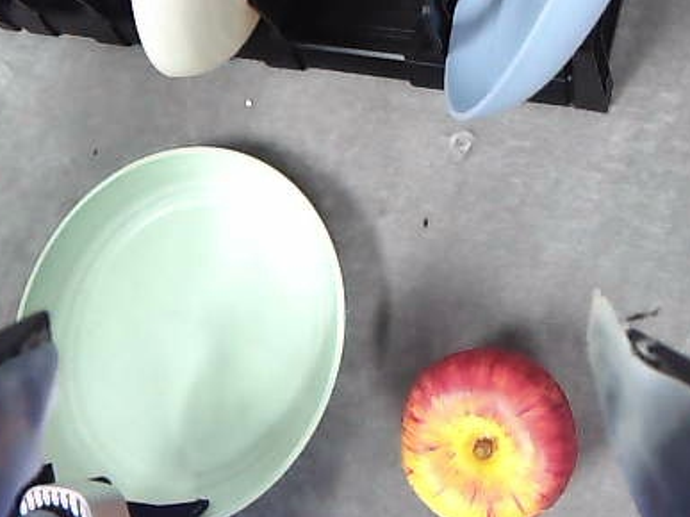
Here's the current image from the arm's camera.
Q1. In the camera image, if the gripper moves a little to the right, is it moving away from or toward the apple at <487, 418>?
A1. Toward.

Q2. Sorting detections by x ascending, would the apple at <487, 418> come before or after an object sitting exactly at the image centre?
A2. After.

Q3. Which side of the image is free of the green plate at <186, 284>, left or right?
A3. Right.

